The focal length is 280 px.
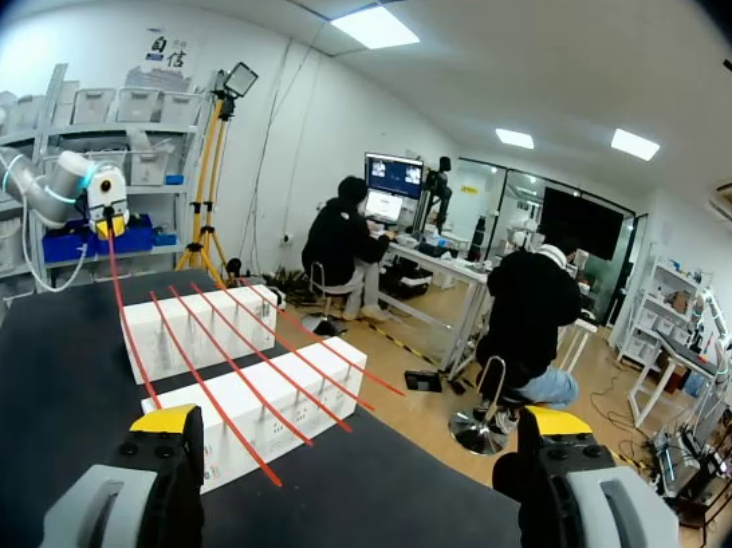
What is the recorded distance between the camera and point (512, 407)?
112.6cm

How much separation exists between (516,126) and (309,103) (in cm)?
287.7

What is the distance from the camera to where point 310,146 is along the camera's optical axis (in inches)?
112.54

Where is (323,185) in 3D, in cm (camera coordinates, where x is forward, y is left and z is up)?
(320.5, 49.4, 104.9)

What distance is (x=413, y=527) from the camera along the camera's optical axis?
21.7 centimetres

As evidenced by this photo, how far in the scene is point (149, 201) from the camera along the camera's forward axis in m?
1.74

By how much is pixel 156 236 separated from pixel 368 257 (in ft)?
5.00

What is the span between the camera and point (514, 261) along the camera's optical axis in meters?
1.19

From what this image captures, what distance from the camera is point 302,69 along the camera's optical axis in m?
2.36

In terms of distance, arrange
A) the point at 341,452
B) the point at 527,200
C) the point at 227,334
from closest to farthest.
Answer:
1. the point at 341,452
2. the point at 227,334
3. the point at 527,200

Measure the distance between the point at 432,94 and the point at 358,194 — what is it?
241.5cm

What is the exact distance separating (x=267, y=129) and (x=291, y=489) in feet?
9.34

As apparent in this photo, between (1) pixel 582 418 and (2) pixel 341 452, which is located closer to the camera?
(2) pixel 341 452

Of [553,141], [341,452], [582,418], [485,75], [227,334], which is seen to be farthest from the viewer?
[553,141]

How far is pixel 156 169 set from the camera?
132.5 cm

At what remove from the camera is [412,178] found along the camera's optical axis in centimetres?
235.6

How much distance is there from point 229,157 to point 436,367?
8.156ft

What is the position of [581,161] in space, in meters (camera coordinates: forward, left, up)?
(3.305, -3.458, 1.870)

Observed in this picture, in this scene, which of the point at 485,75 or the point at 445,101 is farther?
the point at 445,101

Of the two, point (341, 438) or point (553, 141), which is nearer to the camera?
point (341, 438)

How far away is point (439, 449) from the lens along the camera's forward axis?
120.2cm

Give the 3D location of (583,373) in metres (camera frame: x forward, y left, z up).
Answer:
(2.182, -2.306, -1.002)

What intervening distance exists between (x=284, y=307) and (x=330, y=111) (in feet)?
7.37
